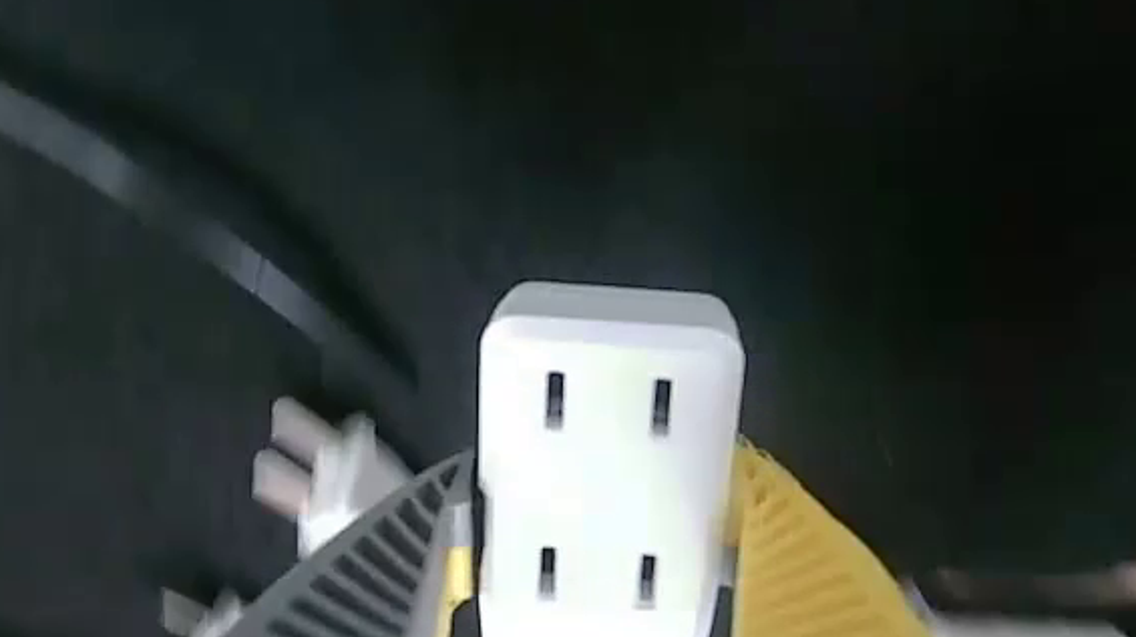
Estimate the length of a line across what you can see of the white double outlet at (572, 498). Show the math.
Real size ≈ 3.2 cm
Opposite edges: (481, 491), (726, 511)
Size in the image = √((726 - 481)² + (511 - 491)²) = 246 px
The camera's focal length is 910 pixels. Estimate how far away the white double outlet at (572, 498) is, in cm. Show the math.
Depth = focal length × real size / size in the image = 910 × 3.2 / 246 = 11.8 cm
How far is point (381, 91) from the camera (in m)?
0.158
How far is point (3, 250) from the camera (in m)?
0.169
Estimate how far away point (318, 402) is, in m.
0.186
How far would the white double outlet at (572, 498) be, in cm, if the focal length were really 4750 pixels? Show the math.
Depth = focal length × real size / size in the image = 4750 × 3.2 / 246 = 61.8 cm
